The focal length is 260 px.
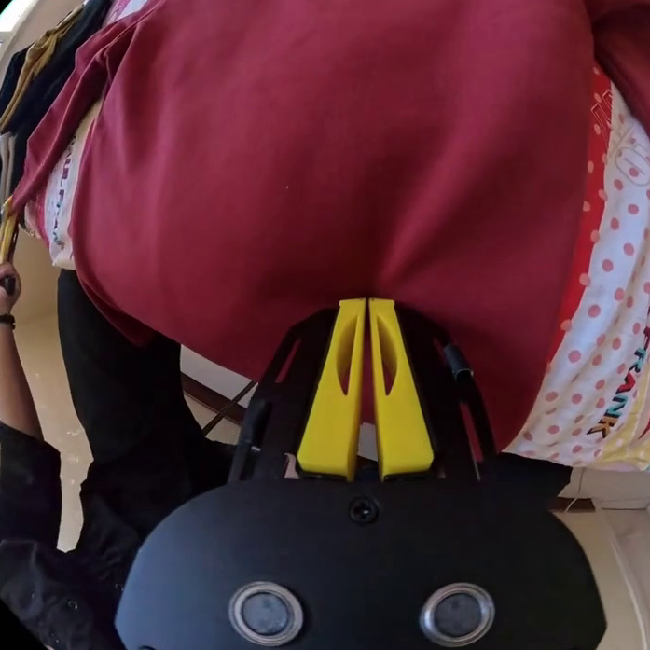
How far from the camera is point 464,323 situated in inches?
5.69

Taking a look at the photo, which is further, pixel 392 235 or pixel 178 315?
pixel 178 315

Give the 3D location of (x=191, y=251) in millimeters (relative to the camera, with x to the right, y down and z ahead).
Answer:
(-104, -54, 184)

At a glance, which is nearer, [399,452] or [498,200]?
[399,452]

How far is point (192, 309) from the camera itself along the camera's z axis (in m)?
0.202

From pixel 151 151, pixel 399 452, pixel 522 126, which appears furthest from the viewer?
pixel 151 151

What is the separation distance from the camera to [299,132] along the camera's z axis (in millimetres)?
134

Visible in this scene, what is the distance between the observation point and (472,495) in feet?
0.144

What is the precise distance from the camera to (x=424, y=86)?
10.4 cm

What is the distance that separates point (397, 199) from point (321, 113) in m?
0.072

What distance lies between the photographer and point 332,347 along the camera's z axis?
3.70 inches

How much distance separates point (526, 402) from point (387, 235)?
157 mm

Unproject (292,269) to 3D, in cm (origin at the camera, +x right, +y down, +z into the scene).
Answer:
(-2.1, -3.5, 16.5)

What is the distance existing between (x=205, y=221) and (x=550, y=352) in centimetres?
26.0

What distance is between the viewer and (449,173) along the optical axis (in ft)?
0.384

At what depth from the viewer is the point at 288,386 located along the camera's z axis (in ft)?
0.272

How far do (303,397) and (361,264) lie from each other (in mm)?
99

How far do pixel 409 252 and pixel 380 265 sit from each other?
20mm

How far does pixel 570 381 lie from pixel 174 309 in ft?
1.053

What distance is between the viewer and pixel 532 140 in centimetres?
9.2

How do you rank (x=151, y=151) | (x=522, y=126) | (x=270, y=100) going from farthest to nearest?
(x=151, y=151) > (x=270, y=100) > (x=522, y=126)

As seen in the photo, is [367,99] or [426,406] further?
[367,99]

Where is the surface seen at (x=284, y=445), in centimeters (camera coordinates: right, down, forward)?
(-1.1, 3.2, 6.7)
